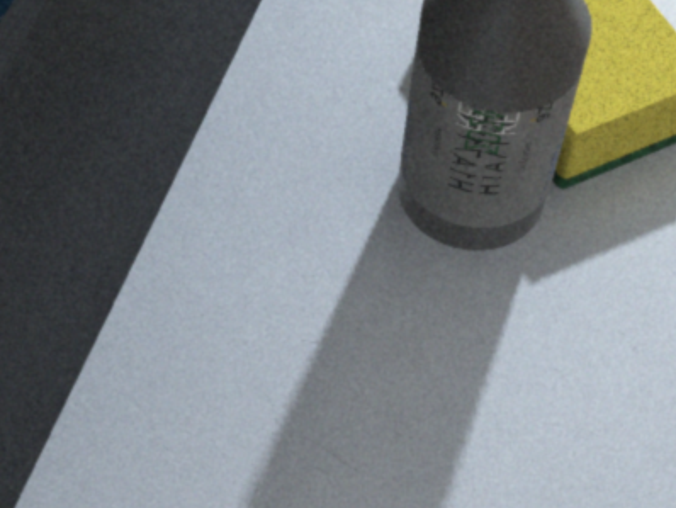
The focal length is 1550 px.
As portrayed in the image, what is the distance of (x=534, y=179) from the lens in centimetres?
53.5

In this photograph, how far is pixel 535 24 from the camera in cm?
47.6

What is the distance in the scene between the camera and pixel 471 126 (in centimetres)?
50.5

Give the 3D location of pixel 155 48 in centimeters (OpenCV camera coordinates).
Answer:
(-5.9, -6.7, 50.0)

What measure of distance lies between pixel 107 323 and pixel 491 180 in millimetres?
142

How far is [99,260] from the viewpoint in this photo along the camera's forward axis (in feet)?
1.674

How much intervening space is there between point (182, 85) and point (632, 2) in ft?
0.575

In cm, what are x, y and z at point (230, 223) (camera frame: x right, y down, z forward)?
(-3.9, -1.1, 56.5)

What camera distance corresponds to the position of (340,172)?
580 millimetres

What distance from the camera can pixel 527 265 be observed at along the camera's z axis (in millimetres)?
561

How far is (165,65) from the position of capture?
1.699ft

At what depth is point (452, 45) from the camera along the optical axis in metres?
0.486

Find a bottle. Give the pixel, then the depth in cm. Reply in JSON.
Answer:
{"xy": [495, 77], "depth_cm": 48.4}
